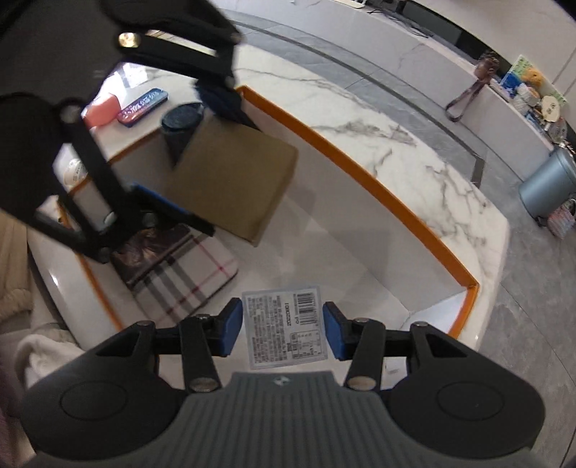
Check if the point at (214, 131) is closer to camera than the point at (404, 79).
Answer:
yes
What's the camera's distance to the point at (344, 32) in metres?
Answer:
It's roughly 1.263 meters from the lens.
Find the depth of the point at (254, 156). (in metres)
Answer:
0.152 meters.
